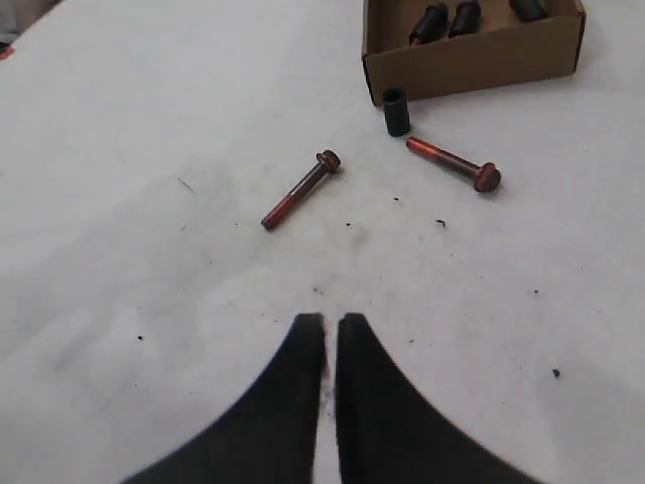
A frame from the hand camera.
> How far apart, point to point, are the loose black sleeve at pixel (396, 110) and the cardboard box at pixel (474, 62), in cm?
roughly 7.2 centimetres
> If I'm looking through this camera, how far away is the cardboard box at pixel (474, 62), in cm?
roughly 36.7 centimetres
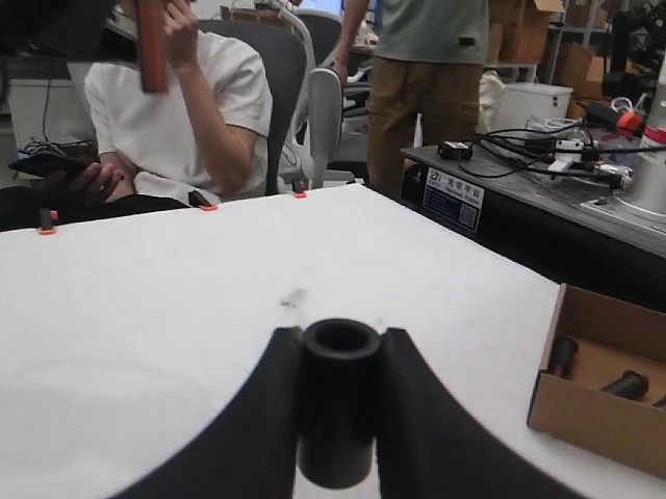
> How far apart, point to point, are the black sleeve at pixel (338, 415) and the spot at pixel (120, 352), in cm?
roughly 35.2 centimetres
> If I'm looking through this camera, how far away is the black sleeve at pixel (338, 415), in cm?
roughly 10.6 centimetres
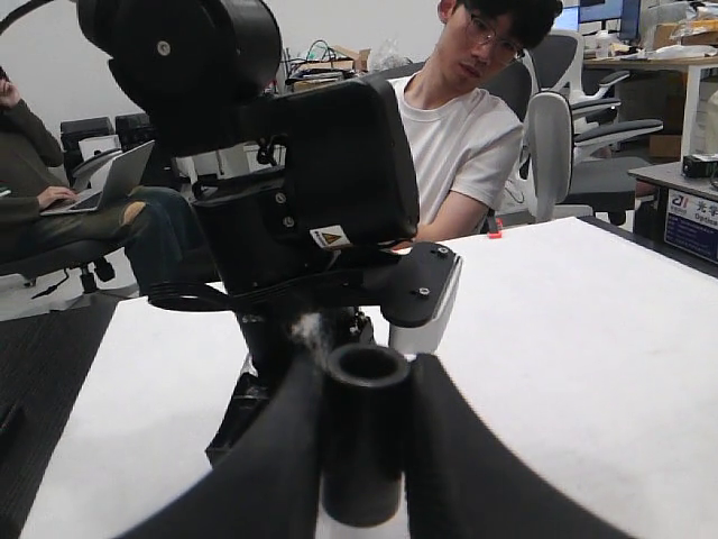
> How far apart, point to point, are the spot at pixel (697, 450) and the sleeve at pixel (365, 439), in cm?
roughly 31.1 centimetres
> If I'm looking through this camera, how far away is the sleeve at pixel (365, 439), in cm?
roughly 10.6 centimetres
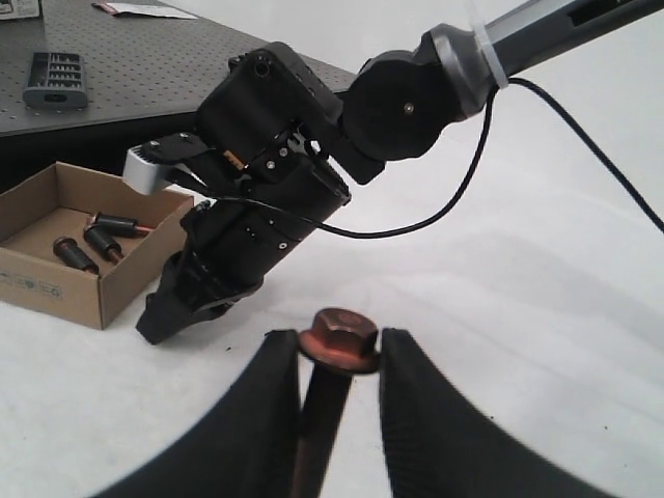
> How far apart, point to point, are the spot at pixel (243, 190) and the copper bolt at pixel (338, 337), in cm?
roughly 21.4 centimetres
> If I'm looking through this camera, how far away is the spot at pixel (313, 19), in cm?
roughly 103.8 centimetres
